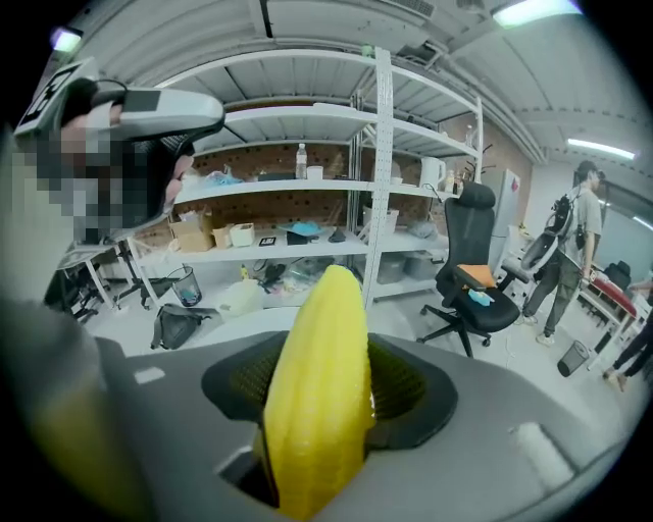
closest to cam between point 422,303 and point 241,317? Point 241,317.
closest to cam between point 288,250 and point 283,209? Point 288,250.
Work out how far point 439,135 is from the camera's viewpoint. 0.745 meters.
Let me know the depth of point 268,249. 0.962 meters.
Could you tell me how far apart point 283,209 and point 310,119 really are? 0.852 meters.
the depth at point 310,119? 0.726 meters.
